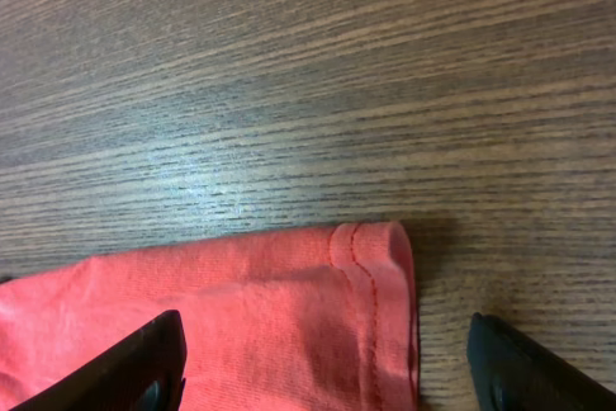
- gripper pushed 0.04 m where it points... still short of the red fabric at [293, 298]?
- No
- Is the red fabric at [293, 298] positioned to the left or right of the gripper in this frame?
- Left
